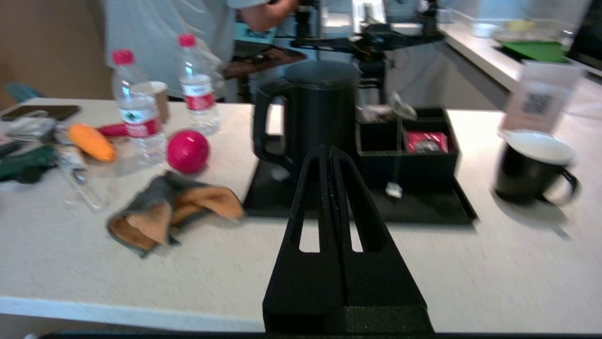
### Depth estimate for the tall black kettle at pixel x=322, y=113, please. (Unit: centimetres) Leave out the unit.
45.8

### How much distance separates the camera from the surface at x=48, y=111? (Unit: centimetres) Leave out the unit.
79.8

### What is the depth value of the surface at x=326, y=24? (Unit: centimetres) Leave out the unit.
173.3

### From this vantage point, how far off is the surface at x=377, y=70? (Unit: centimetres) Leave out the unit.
155.9

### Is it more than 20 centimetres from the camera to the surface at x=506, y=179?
yes

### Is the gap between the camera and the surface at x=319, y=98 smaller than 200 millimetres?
no

